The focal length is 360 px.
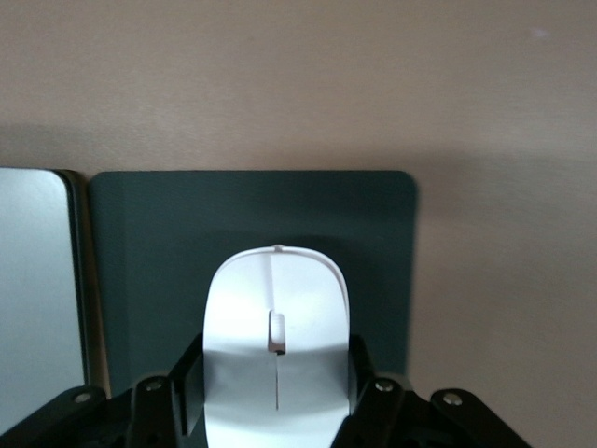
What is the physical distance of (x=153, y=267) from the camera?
0.602 feet

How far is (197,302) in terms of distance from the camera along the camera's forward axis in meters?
0.187

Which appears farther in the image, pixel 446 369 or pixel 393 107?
pixel 446 369

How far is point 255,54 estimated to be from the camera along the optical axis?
0.542ft

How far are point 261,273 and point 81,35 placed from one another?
0.139 meters

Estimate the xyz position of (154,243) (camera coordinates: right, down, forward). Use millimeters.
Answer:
(-74, 8, 181)

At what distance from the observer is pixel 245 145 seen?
17.3 centimetres

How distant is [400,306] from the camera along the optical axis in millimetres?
187

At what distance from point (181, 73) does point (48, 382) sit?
0.560 ft

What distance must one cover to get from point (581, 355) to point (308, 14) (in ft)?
0.731

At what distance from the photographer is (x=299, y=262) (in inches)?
5.37

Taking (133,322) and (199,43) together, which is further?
(133,322)

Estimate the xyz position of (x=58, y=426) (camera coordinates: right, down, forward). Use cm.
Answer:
(-6.4, 5.2, 9.4)

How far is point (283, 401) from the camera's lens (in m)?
0.133

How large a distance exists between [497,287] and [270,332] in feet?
0.410

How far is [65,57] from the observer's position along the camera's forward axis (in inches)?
6.56

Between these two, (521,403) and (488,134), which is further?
(521,403)

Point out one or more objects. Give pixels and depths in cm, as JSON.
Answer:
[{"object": "white mouse", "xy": [277, 345], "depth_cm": 13.2}]
